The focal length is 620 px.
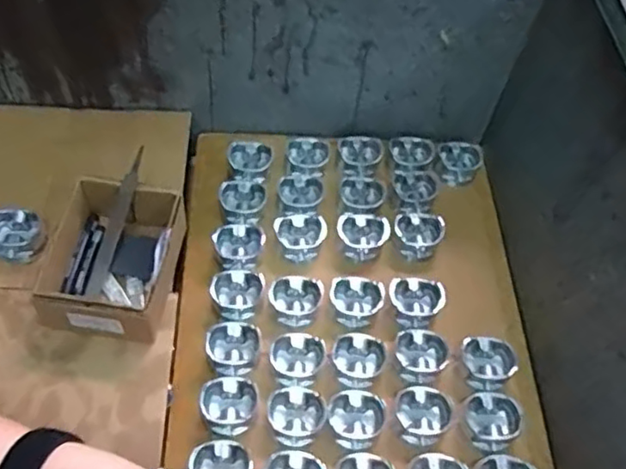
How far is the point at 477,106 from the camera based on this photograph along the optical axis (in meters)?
1.089

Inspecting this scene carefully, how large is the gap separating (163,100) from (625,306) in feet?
2.504

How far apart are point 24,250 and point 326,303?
44.1 centimetres

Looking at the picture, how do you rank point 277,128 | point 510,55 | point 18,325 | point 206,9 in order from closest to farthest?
point 18,325 → point 206,9 → point 510,55 → point 277,128

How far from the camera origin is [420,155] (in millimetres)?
1084

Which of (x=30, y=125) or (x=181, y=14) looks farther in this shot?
(x=30, y=125)

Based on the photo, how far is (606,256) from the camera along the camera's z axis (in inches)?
29.46

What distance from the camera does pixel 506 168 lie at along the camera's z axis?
3.493 feet

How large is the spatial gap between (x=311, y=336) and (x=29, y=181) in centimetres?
54.5

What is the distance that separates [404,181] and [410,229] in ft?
0.329

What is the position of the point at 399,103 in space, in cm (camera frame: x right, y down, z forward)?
(14.9, -22.7, 108.4)

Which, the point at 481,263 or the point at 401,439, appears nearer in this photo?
the point at 401,439

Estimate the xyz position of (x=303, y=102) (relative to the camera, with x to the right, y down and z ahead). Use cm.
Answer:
(-1.7, -22.8, 107.3)

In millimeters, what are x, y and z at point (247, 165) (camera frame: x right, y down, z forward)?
(-111, -117, 1045)

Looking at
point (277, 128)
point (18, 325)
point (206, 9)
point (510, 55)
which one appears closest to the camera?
point (18, 325)

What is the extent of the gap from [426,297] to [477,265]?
0.372 feet

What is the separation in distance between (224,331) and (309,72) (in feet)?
1.465

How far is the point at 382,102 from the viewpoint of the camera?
42.50 inches

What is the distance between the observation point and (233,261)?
0.937 meters

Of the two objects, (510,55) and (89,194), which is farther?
(510,55)

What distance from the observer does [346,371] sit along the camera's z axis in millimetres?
857

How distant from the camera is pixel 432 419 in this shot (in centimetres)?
83.6

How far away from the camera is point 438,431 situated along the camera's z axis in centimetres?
81.5
